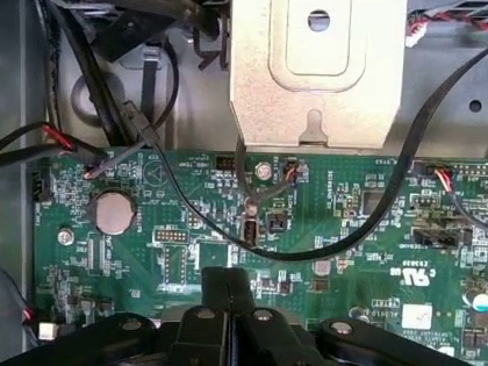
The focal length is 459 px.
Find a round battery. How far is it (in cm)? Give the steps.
Position in the image: (113, 213)
Edge pixels: (89, 212), (136, 212)
Apparent span = 136 - 89 = 47 px
Physical span: about 2.2 cm
Depth = focal length * physical span / apparent span = 459 * 2.2 / 47 = 21.5 cm
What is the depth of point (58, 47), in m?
0.235
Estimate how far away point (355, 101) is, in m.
0.129
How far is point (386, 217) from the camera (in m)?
0.213
